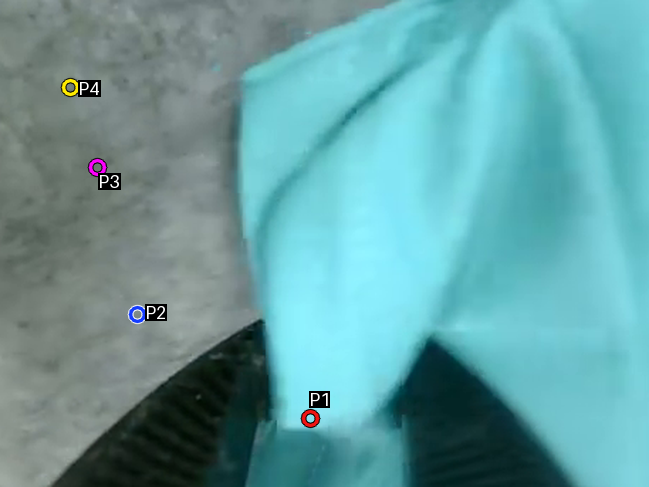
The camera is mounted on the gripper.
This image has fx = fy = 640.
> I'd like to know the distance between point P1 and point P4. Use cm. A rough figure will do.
7 cm.
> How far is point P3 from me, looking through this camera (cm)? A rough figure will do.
11 cm.
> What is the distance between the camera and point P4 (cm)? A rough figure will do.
10 cm.
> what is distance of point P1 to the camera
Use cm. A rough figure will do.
12 cm.
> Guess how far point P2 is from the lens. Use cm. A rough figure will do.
12 cm.
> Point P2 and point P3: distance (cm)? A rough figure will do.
3 cm.
